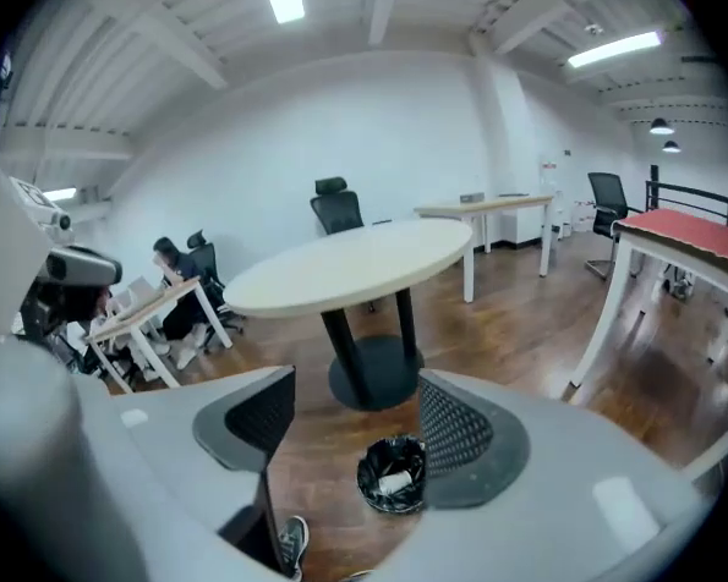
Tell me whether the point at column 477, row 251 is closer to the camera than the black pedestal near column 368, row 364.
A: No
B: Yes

A

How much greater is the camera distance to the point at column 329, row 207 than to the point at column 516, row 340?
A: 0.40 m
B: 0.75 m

B

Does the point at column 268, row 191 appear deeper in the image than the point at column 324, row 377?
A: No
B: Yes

B

